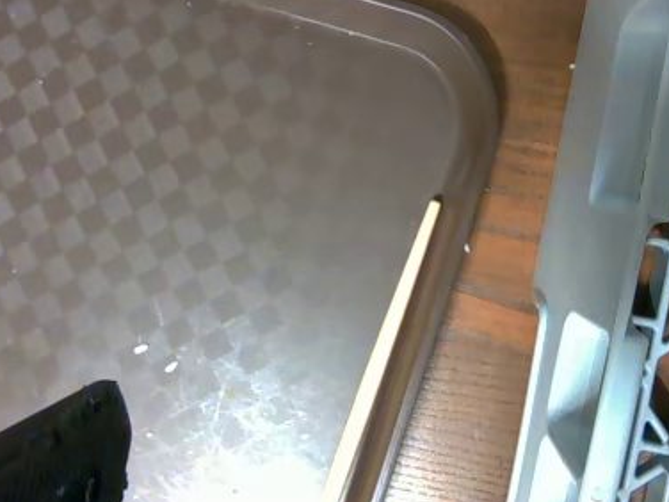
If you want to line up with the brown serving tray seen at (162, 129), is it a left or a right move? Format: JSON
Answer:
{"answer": "left"}
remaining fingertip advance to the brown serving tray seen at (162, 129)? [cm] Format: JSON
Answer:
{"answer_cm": 17.2}
